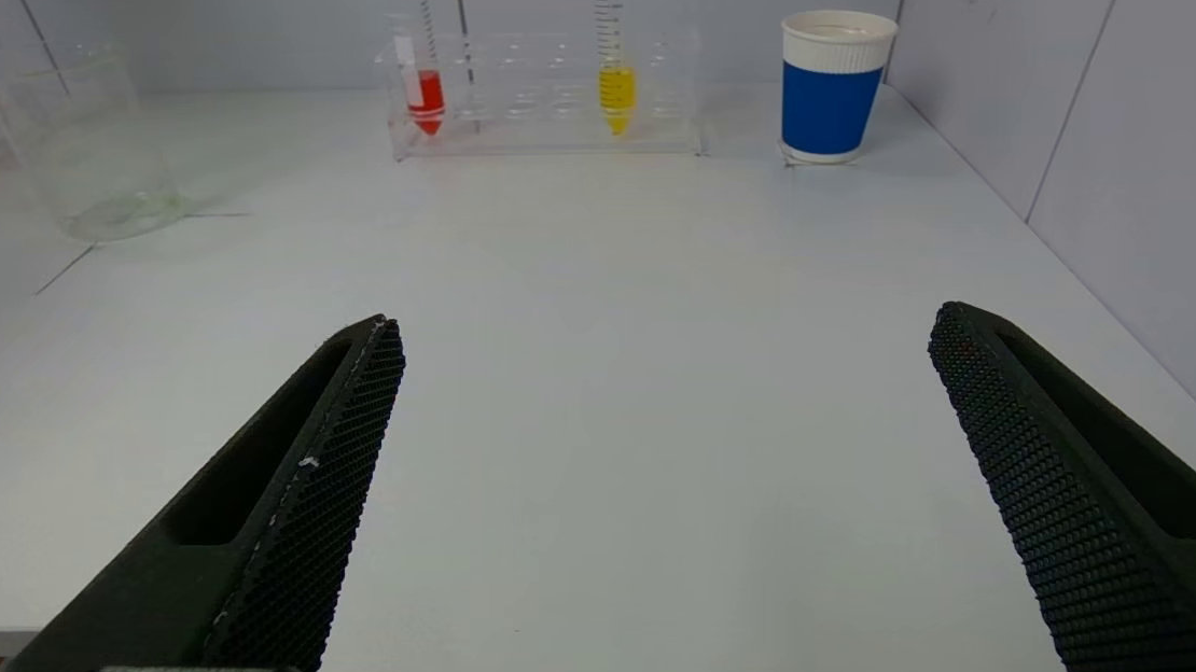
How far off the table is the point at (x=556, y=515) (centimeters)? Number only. 0.0
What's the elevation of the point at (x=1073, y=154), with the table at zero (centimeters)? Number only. 5.2
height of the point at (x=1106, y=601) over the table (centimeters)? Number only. 14.3
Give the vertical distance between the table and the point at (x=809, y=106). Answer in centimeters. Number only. 4.3
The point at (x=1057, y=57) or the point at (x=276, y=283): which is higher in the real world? point at (x=1057, y=57)
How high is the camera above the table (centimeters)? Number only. 21.5
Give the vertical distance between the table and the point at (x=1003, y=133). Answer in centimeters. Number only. 3.5
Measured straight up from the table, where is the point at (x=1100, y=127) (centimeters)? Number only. 7.3
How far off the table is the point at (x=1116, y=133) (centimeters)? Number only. 7.5
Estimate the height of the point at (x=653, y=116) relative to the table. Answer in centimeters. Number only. 2.1
